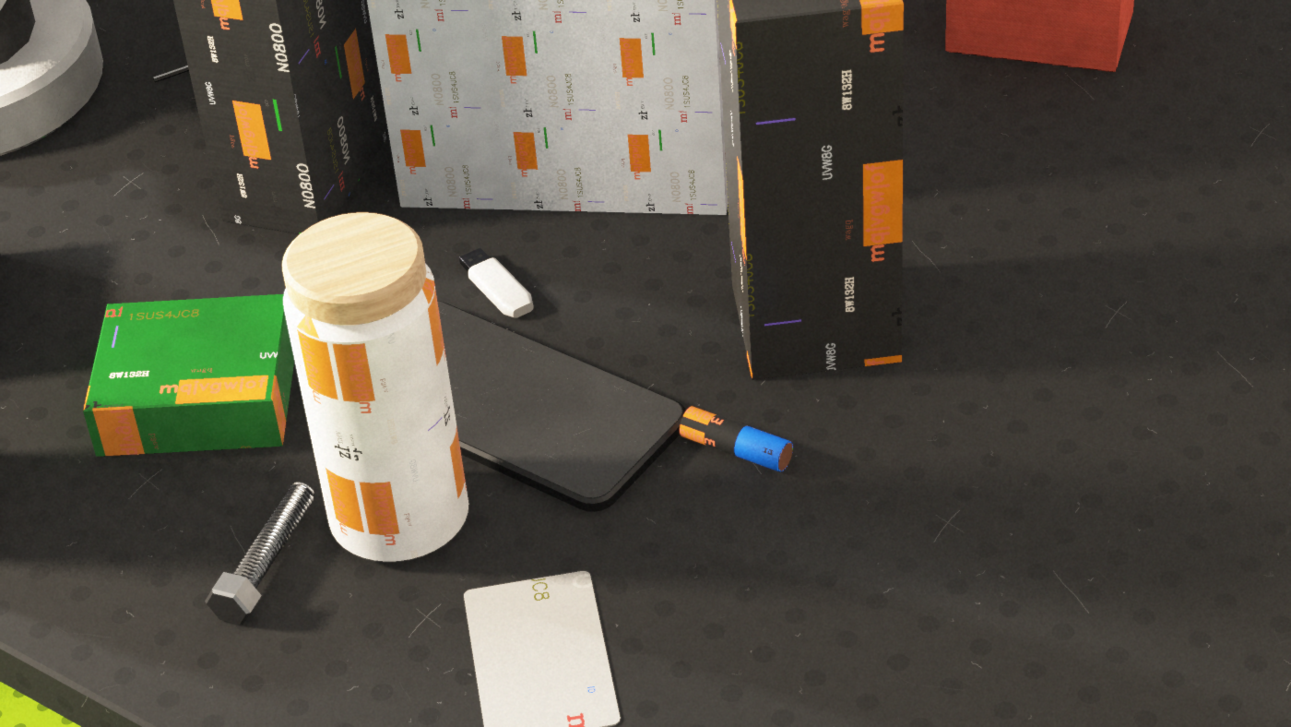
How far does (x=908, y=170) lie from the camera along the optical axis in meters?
1.267

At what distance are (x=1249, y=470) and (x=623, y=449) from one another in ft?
0.890

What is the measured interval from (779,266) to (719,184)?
0.431 ft

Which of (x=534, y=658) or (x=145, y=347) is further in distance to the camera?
(x=145, y=347)

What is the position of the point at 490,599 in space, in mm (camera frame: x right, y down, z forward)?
(-65, 99, 1066)

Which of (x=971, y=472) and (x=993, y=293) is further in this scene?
(x=993, y=293)

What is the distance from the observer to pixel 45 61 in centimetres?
132.5

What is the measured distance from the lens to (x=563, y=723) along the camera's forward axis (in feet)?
3.323

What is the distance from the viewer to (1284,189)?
4.057 ft

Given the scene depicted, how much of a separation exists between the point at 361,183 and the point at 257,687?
0.336 m

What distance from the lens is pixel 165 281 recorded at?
1.239 meters

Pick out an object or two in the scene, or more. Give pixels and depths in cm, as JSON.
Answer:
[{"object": "battery", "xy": [736, 438], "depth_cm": 111.2}, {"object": "box", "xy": [814, 180], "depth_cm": 108.5}]

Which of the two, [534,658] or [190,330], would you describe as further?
[190,330]

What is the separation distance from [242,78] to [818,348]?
30.2 cm

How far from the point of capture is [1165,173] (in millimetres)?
1252

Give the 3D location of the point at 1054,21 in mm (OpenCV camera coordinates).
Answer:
(210, -176, 1305)

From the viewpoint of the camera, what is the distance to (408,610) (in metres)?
1.066

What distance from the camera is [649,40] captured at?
46.61 inches
